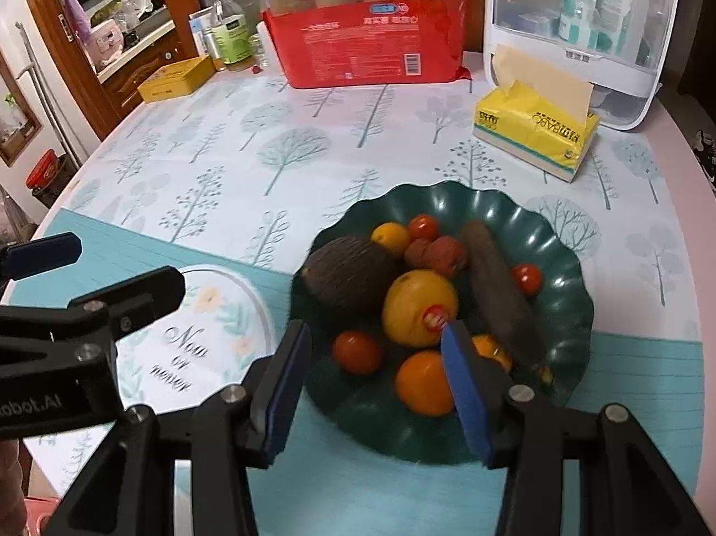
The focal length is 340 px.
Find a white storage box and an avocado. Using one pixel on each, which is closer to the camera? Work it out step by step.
White storage box: at (579, 10), depth ~ 30.5 cm
Avocado: at (347, 272), depth ~ 23.0 cm
Compare the depths: 23.0 < 30.5
Closer to the camera: avocado
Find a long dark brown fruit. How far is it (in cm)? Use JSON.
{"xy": [496, 286], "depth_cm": 21.6}
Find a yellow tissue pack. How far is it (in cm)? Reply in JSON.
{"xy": [535, 132], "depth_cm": 31.7}
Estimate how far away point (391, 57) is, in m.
0.435
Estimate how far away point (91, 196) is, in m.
0.437
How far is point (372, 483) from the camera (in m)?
0.192
